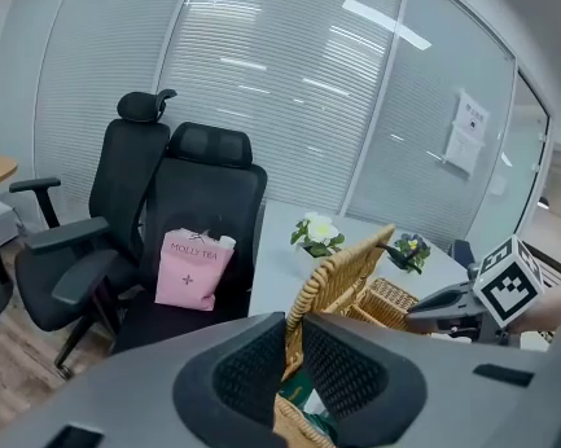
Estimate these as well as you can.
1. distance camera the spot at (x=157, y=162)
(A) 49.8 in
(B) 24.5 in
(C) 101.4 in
B
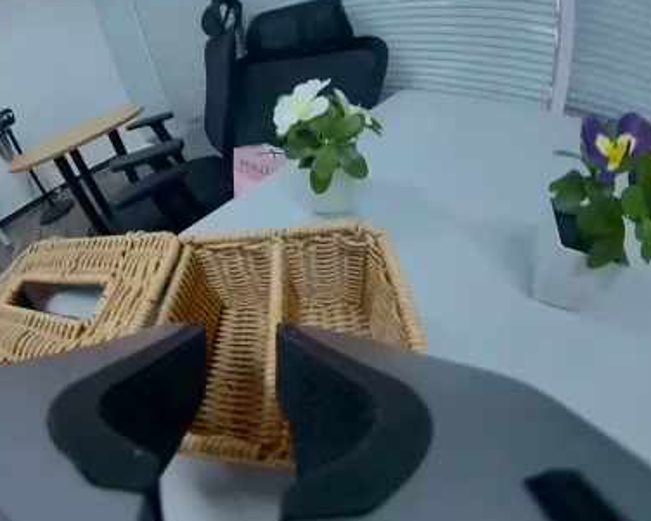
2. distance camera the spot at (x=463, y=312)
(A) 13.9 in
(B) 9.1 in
B
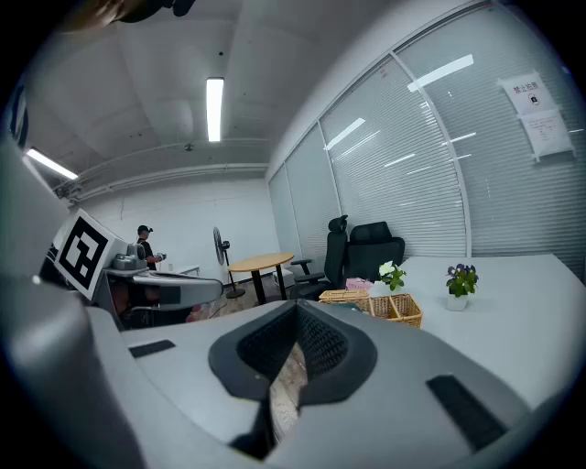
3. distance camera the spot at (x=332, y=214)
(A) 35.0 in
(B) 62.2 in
B
